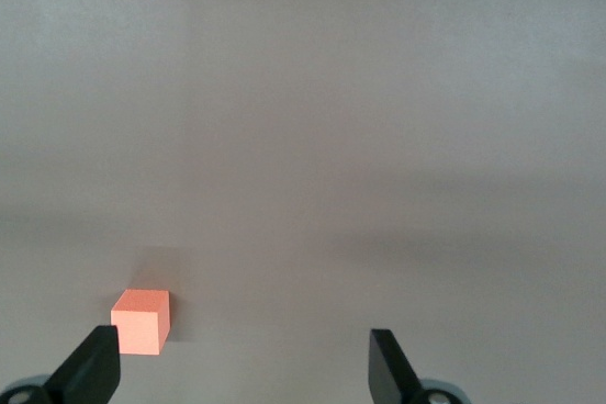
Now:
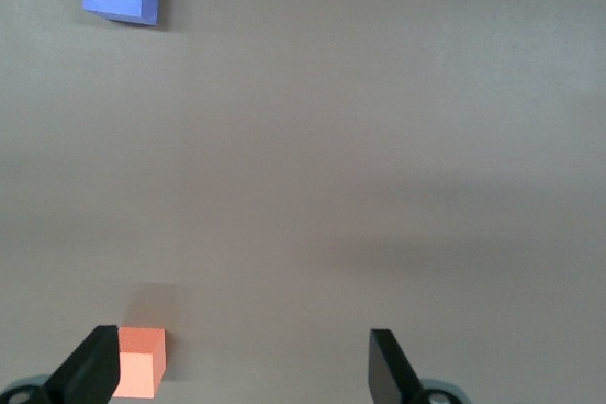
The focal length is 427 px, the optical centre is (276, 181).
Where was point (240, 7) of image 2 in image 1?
out of view
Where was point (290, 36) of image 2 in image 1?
[290, 2]
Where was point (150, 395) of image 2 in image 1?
[156, 352]
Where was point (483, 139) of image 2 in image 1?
[478, 105]
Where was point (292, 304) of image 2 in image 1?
[292, 266]
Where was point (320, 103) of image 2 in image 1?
[319, 69]
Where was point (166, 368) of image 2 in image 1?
[170, 327]
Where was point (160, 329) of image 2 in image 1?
[165, 291]
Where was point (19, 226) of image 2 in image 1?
[27, 191]
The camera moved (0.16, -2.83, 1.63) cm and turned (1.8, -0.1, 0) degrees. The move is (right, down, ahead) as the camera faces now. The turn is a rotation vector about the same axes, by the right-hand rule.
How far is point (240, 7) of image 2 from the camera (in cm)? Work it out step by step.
Same point in image 1: out of view, so can't triangulate
Depth ≈ 48.7 cm
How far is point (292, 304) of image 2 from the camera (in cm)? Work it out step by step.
Same point in image 1: (292, 266)
Lens distortion: small
With the camera's turn undone = (292, 266) rotated by (-1.8, 0.1, 0) degrees = (293, 280)
Shift in y = 280 - 304 = -24 px
Pixels from centre = 280 - 181 = 99 px
Depth = (focal length × move down - pixels from centre × move ahead) / shift = (427 × (-2.83) - 99 × 1.63) / (-24) = (-1208.41 - 161.37) / (-24) = -1369.78 / (-24) = 57.1 cm
